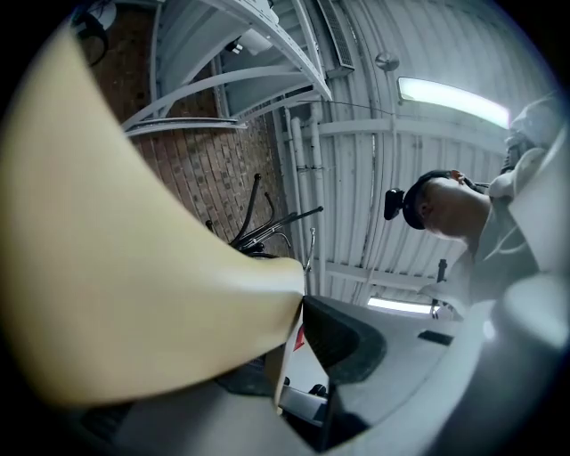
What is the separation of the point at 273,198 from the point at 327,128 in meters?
0.911

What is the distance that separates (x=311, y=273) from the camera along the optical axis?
2.032m

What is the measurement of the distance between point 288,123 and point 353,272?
214.6 centimetres

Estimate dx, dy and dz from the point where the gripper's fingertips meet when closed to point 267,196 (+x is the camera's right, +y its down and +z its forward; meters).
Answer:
(-0.104, -0.223, 0.532)

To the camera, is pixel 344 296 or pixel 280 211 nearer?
pixel 280 211

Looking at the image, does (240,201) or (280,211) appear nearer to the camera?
(240,201)

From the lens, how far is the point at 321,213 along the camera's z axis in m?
1.425

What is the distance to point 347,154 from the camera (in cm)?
134.2

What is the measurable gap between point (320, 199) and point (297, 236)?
0.641 meters

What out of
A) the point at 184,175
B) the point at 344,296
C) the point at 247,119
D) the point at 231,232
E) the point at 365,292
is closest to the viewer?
the point at 184,175

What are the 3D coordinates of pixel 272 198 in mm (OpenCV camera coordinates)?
(-148, -337, 1352)

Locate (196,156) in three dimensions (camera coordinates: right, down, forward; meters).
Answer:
(-0.526, -0.432, 0.632)

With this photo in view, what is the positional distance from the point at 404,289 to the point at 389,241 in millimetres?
1059

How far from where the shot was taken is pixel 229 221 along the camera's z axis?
91.8 centimetres

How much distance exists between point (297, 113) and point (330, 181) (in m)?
0.868

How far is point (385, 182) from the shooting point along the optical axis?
1.281 metres

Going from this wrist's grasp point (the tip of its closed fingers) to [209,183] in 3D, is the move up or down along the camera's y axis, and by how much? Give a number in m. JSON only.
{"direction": "up", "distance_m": 0.346}

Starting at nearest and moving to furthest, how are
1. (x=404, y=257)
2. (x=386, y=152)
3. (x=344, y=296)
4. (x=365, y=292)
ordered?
(x=386, y=152), (x=404, y=257), (x=365, y=292), (x=344, y=296)

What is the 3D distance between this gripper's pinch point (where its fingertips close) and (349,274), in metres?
2.143

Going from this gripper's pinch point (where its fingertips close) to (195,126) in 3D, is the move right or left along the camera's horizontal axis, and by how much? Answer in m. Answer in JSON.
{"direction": "left", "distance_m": 0.485}

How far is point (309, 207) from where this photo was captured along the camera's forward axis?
1.483m

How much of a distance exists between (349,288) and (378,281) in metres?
0.698

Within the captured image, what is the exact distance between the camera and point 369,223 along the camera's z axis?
1612 mm

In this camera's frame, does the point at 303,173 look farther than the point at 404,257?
No

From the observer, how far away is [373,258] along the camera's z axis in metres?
1.784

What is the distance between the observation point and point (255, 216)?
115.2 cm

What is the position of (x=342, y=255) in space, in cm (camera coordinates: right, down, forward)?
(88.1, 39.0, 204.1)
